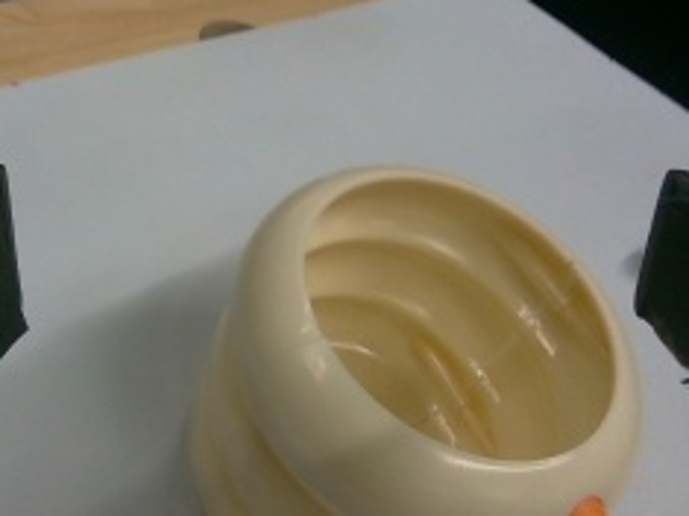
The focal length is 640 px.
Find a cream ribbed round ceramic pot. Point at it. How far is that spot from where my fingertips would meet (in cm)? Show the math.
Where the fingertips would meet: pixel (320, 211), depth ≈ 11.4 cm
Cream ribbed round ceramic pot: pixel (420, 391), depth ≈ 23.4 cm
Ahead = object depth − fingertip depth = 23.4 − 11.4 = 12.0 cm
Right of the fingertips ≈ 4.7 cm
Down from the fingertips ≈ 7.4 cm
Straight-line distance = √(ahead² + right² + down²) = √(12.0² + 4.7² + 7.4²) = 14.9 cm
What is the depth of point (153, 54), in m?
0.352
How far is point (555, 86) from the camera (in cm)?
43.2
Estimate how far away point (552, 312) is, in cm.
17.9
